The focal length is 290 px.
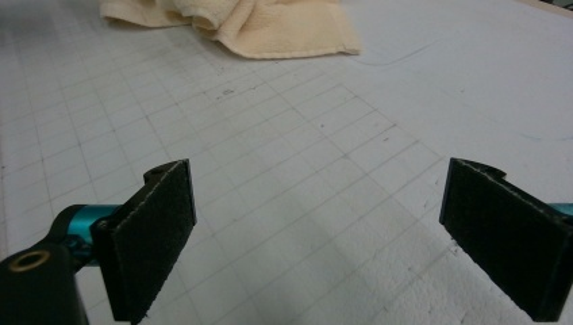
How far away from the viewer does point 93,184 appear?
0.181 metres

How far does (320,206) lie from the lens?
0.165 m

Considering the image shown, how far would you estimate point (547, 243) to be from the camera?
6.2 centimetres

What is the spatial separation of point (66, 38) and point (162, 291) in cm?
30.0

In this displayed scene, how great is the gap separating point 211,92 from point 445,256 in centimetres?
19.4

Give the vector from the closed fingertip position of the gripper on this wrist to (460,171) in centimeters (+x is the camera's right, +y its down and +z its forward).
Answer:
(4.4, -0.4, -2.3)

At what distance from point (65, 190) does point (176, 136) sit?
73mm

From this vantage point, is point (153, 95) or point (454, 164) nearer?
point (454, 164)

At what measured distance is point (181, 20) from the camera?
312 millimetres

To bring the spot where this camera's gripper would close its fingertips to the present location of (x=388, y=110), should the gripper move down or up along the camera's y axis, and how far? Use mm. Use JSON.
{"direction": "up", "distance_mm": 45}

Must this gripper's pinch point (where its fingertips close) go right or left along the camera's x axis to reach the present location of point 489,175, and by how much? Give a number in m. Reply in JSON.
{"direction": "right", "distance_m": 0.047}

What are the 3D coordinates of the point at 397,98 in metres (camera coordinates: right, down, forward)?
(0.086, -0.049, 0.225)

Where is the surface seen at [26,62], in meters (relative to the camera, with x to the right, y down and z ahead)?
(-0.242, -0.092, 0.272)

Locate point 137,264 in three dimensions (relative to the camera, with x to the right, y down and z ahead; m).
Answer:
(-0.035, 0.024, 0.068)

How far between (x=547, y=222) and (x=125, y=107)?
25.0 cm

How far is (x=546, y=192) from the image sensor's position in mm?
168

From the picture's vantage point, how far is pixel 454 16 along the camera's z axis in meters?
0.308

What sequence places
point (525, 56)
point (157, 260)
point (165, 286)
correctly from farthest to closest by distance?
1. point (525, 56)
2. point (165, 286)
3. point (157, 260)

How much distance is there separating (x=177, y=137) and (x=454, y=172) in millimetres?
171

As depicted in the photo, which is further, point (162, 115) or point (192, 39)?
point (192, 39)

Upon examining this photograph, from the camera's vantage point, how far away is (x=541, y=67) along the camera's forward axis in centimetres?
24.7

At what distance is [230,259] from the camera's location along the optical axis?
14.7 centimetres

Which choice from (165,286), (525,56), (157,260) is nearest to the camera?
(157,260)

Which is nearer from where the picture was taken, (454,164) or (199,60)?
(454,164)

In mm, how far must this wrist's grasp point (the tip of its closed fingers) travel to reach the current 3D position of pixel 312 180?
65

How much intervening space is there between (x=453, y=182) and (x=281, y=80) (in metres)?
0.175

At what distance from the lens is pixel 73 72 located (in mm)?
260
